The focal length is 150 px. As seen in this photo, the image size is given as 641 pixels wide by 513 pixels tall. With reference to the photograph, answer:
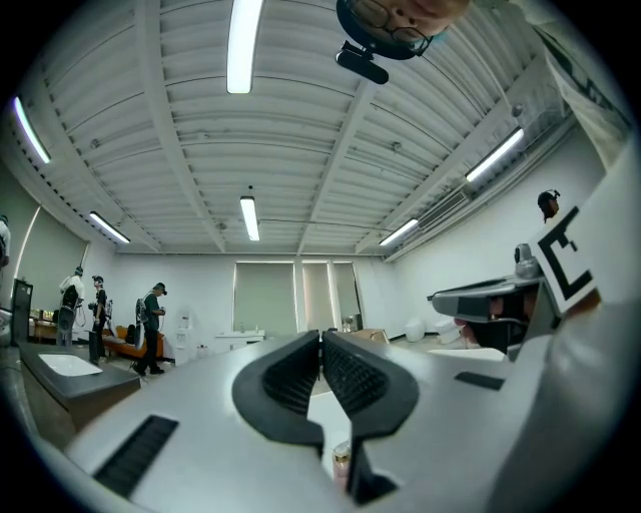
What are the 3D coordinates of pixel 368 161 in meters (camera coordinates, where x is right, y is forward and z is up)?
(0.659, 1.900, 1.344)

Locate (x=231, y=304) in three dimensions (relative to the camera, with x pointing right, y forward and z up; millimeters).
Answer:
(-2245, 3386, -1198)

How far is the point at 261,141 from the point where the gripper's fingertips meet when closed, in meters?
2.051

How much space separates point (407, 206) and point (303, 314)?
352.8 centimetres

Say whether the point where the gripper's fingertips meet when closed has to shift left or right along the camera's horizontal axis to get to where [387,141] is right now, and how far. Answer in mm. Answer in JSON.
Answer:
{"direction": "right", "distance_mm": 848}

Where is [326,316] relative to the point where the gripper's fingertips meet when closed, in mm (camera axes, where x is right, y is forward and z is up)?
(117, 4003, -1639)

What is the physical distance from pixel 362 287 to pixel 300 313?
6.662 feet

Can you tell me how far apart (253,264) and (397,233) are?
3.769 m

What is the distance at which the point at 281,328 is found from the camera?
361.6cm

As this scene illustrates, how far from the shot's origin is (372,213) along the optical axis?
3136 millimetres

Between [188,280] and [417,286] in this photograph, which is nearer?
[188,280]

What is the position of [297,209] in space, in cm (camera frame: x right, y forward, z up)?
(-44.6, 277.9, 88.0)

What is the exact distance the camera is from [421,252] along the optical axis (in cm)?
407.2

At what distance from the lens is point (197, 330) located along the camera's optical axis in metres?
2.850

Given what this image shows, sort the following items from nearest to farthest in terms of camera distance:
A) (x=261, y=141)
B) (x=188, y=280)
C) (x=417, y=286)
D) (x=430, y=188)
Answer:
(x=261, y=141), (x=430, y=188), (x=188, y=280), (x=417, y=286)

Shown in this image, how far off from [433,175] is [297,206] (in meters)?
2.463

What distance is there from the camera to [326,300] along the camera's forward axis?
14.056 ft

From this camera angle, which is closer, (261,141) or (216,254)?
(261,141)

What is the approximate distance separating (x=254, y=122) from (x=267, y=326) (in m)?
3.989

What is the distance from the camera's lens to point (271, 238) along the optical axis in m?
3.704

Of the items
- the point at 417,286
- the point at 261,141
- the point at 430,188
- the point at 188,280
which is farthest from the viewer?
the point at 417,286

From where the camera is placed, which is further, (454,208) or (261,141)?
(454,208)

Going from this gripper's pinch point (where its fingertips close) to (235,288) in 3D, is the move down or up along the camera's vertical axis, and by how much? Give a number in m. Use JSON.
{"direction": "down", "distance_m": 0.773}

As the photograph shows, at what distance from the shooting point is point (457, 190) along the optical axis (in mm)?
2285

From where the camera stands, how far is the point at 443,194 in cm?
257.6

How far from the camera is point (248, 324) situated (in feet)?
11.118

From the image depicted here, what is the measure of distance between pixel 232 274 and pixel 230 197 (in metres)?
2.211
